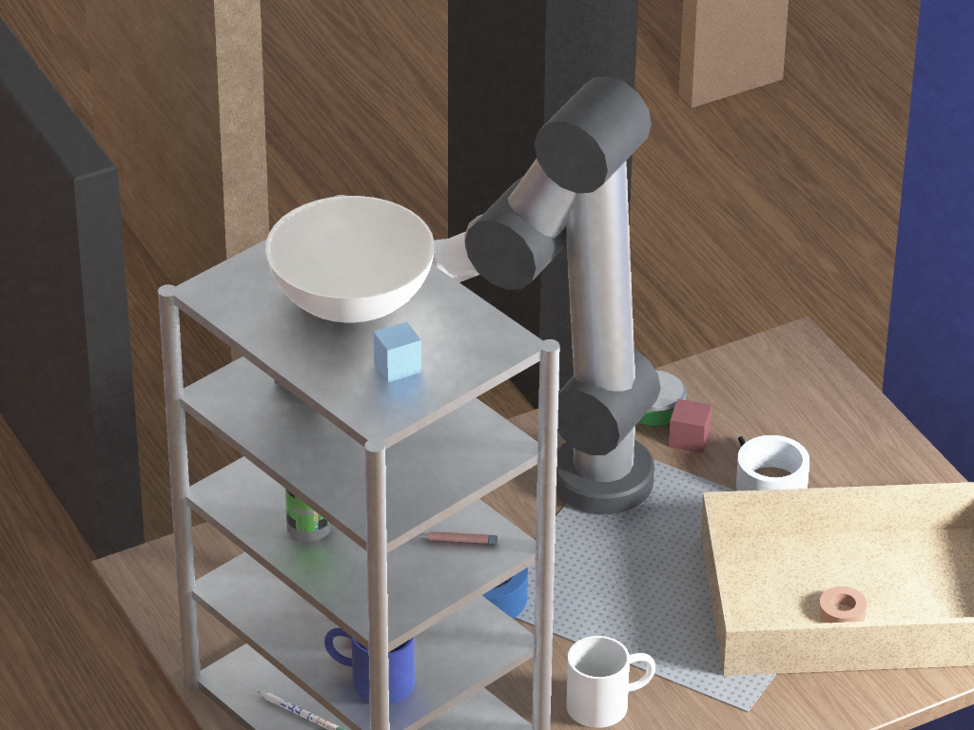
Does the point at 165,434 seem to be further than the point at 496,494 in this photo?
Yes

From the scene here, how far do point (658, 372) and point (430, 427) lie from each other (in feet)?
2.690

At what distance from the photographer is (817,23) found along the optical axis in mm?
7019

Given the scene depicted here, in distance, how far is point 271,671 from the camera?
14.759 ft

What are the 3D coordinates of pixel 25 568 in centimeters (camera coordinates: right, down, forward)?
(-73.8, 32.6, 580.5)

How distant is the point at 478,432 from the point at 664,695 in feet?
1.725

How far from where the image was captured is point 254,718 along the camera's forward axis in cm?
443.6

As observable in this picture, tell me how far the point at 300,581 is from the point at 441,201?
245.4 centimetres

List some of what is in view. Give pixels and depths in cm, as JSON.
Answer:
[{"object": "block", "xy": [398, 352], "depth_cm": 396.3}]

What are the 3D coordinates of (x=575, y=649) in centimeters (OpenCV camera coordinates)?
(10.9, 34.9, 444.4)

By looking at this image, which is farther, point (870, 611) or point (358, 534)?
point (870, 611)

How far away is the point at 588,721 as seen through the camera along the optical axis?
444.3 cm

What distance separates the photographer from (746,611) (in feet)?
15.095

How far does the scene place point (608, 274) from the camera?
4.537m

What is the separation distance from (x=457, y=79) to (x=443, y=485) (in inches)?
78.57

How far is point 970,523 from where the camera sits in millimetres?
4720

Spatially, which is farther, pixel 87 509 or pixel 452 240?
pixel 87 509

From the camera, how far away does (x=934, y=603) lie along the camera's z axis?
181.71 inches
